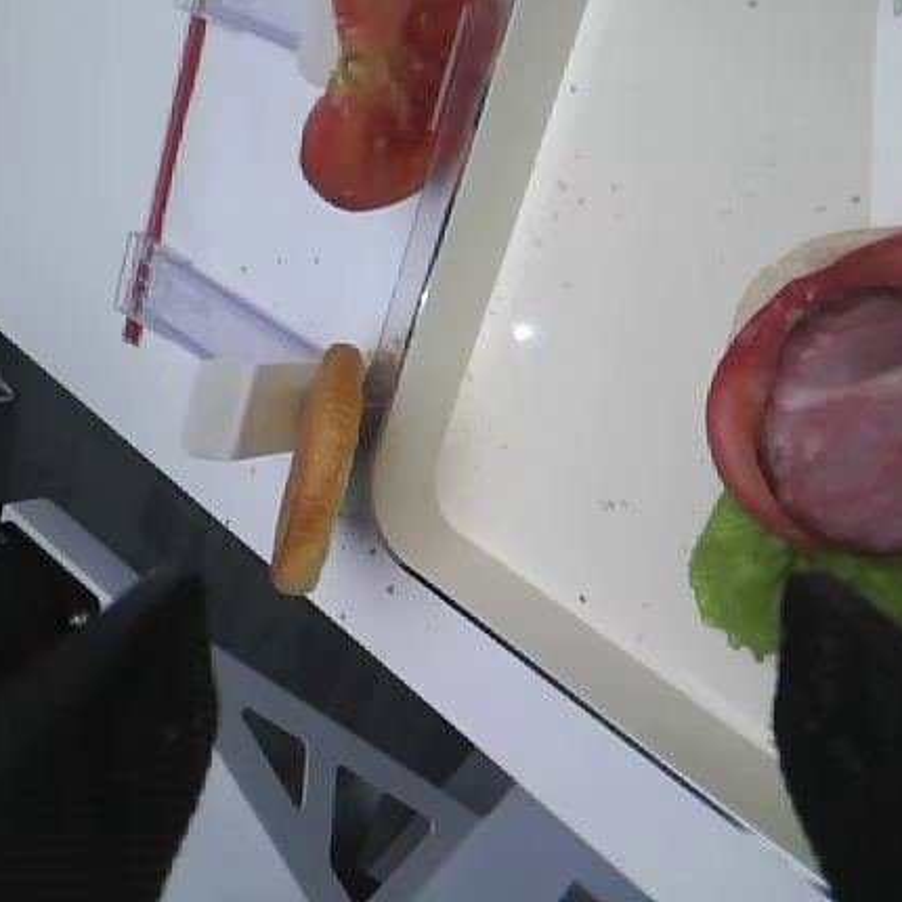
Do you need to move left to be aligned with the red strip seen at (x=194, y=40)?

Yes.

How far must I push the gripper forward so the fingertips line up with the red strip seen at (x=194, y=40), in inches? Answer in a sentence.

Along the gripper's pointing direction, the red strip seen at (x=194, y=40) lies ahead of the fingertips by 14.1 inches.

